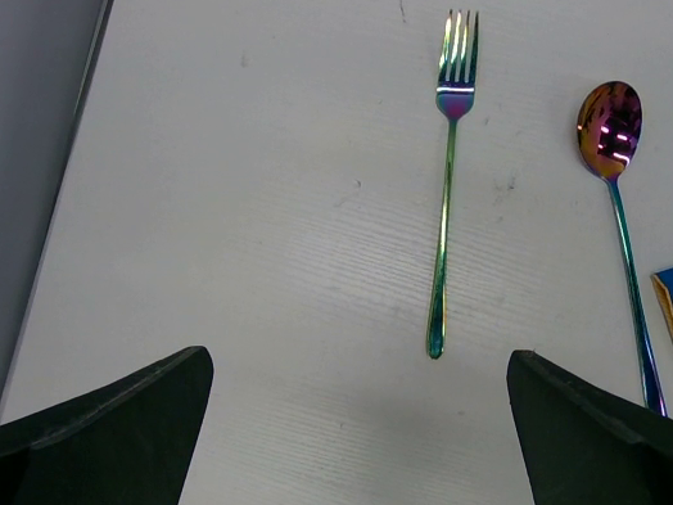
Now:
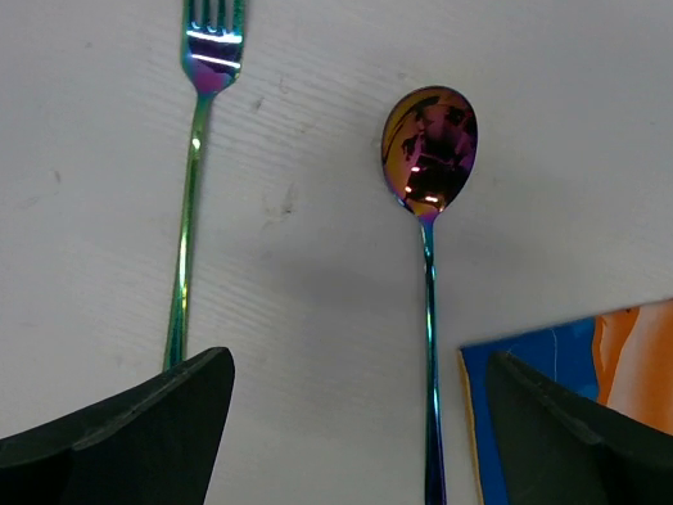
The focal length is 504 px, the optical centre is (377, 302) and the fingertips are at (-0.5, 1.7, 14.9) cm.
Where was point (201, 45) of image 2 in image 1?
[450, 90]
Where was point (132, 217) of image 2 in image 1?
[407, 205]
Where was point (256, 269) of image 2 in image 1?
[492, 230]
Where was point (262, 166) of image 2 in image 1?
[491, 160]
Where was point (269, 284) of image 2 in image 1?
[502, 240]
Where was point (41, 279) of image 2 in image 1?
[345, 254]
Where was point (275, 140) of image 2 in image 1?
[499, 142]
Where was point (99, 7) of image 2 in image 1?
[387, 80]
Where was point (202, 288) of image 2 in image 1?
[455, 248]
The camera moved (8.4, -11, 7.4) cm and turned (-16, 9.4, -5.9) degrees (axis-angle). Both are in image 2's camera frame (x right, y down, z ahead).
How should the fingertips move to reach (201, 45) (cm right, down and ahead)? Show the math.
Same point in image 1: (450, 90)
Lens distortion: small
Without the rotation = (450, 90) rotated by (16, -9.4, 5.9) degrees = (405, -92)
Disparity in x = 405 - 201 = 204 px
Pixels from centre = 405 - 377 = 28 px
Depth = (focal length * move right - pixels from centre * move ahead) / disparity = (504 * 8.4 - 28 * 7.4) / 204 = (4233.6 - 207.2) / 204 = 4026.4 / 204 = 19.7 cm
Right of the camera: about -7.0 cm
Down from the camera: about -10.2 cm
Offset = (right, down, depth) - fingertips = (-7.0, -10.2, 19.7) - (-0.5, 1.7, 14.9) = (-6.5, -11.9, 4.8) cm
If I closed now, would that point be between the fingertips? no
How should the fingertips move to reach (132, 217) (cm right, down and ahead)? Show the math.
Same point in image 1: (407, 205)
Lens distortion: small
Without the rotation = (407, 205) rotated by (16, -9.4, 5.9) degrees = (341, 46)
Disparity in x = 341 - 132 = 209 px
Pixels from centre = 341 - 377 = -36 px
Depth = (focal length * move right - pixels from centre * move ahead) / disparity = (504 * 8.4 - (-36) * 7.4) / 209 = (4233.6 - (-266.4)) / 209 = 4500 / 209 = 21.5 cm
Right of the camera: about -10.6 cm
Down from the camera: about -3.6 cm
Offset = (right, down, depth) - fingertips = (-10.6, -3.6, 21.5) - (-0.5, 1.7, 14.9) = (-10.1, -5.3, 6.6) cm
If I closed now, would that point be between the fingertips? no
